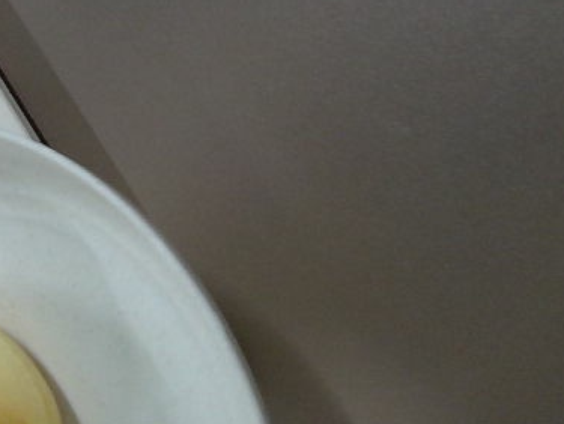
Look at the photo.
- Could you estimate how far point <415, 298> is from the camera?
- Maybe 220 millimetres.
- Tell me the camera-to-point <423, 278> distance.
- It's 218 millimetres away.
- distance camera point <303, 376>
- I'd say 234 millimetres.
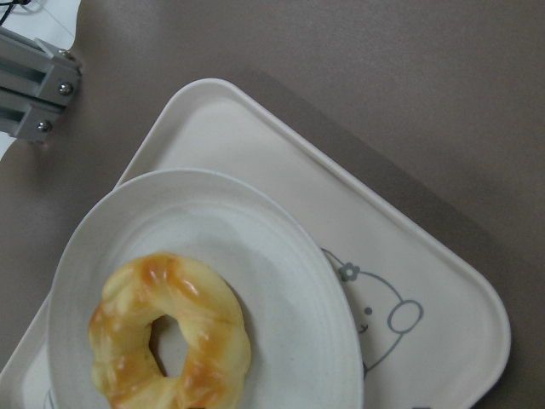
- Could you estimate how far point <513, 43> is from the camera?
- Maybe 181 millimetres.
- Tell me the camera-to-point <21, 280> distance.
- It's 323 millimetres away.
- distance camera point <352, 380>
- I'd say 188 millimetres.
